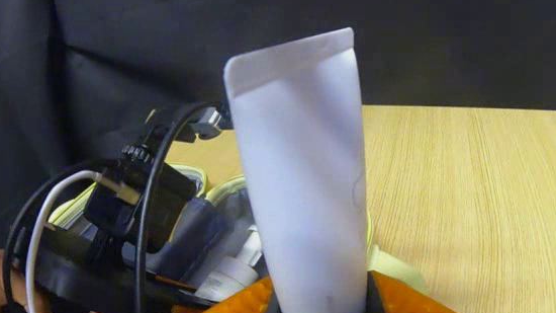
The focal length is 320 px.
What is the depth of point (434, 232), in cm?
35.3
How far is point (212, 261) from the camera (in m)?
0.34
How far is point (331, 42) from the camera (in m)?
0.08
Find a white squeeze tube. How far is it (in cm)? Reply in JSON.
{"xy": [291, 81], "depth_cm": 7.7}
